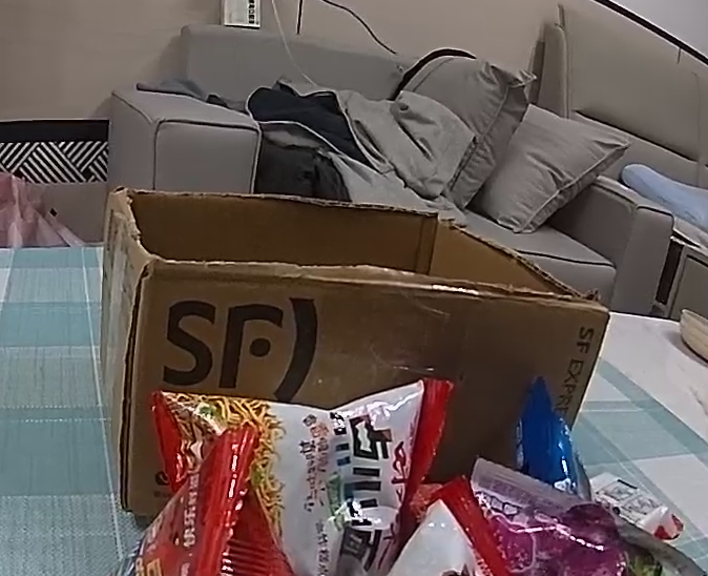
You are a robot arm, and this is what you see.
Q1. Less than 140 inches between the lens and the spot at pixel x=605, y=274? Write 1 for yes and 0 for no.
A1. 1

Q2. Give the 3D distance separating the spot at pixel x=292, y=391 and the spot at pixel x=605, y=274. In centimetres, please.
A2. 152.0 centimetres

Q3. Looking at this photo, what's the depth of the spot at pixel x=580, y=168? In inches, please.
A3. 65.0 inches

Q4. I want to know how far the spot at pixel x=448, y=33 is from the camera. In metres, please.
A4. 2.023 metres

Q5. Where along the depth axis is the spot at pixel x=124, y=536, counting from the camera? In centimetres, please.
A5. 22.3 centimetres

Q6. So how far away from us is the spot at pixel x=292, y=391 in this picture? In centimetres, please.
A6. 23.0 centimetres

